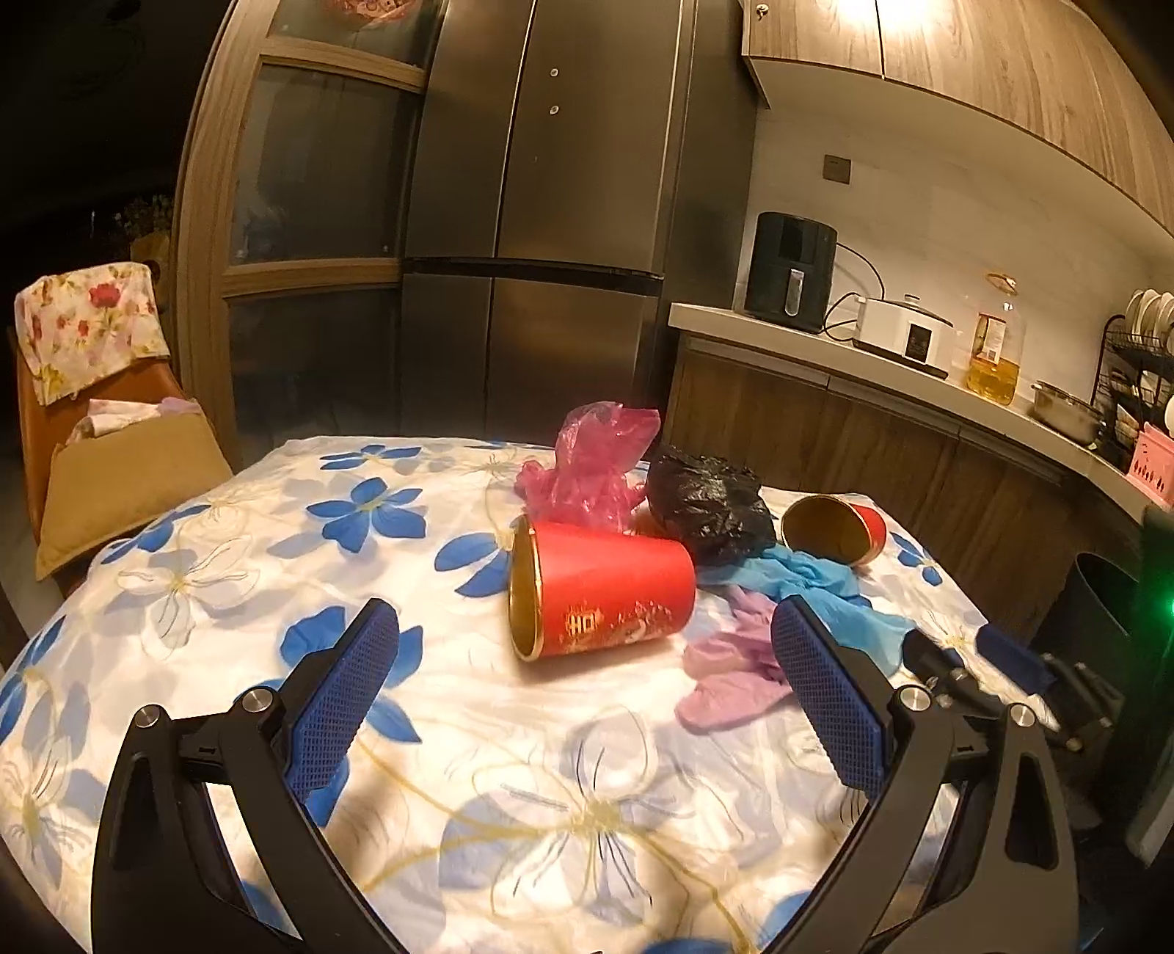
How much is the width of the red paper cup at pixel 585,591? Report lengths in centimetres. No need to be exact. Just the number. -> 6
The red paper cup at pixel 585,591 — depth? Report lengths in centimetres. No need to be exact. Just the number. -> 19
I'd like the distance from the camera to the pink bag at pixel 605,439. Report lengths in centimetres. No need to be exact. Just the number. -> 31
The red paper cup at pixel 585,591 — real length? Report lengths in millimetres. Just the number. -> 96
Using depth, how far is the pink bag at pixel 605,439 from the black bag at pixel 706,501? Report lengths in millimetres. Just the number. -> 79
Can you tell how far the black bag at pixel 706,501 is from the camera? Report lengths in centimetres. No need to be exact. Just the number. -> 29
